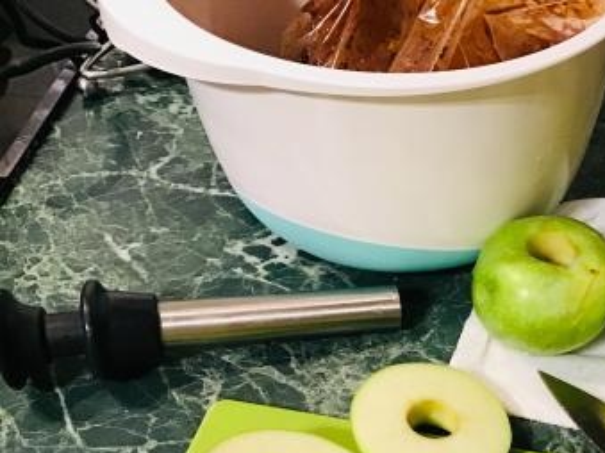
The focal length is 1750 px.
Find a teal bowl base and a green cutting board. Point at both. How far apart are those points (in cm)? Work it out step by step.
Teal bowl base: at (359, 248), depth ≈ 85.7 cm
Green cutting board: at (338, 432), depth ≈ 81.2 cm
Gap across the image ≈ 8.6 cm
Depth gap = 85.7 - 81.2 = 4.5 cm
Distance = √(gap across the image² + depth gap²) = √(8.6² + 4.5²) = 9.7 cm
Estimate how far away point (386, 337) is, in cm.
86.5
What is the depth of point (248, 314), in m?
0.836
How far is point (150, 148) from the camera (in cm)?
96.8
